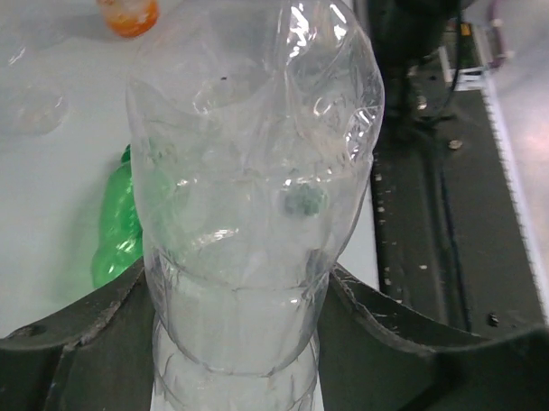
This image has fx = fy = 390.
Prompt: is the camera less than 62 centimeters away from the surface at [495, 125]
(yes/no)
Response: Yes.

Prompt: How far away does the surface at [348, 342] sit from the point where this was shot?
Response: Roughly 9.1 centimeters.

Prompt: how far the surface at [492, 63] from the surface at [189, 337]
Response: Roughly 46.7 centimeters.

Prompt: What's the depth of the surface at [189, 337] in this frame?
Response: Roughly 8.1 centimeters.

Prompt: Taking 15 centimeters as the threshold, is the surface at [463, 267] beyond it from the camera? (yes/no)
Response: Yes.

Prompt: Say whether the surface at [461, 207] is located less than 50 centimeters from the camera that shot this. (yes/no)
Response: Yes.

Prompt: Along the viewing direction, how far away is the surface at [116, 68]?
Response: Roughly 44.0 centimeters.

